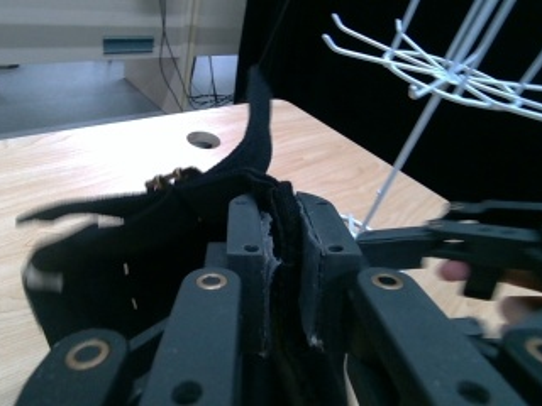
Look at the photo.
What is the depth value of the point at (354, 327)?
About 78 millimetres
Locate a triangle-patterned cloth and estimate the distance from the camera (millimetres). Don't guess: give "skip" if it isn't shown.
skip
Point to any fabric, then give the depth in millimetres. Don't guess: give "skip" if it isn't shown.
(136, 246), 139 millimetres
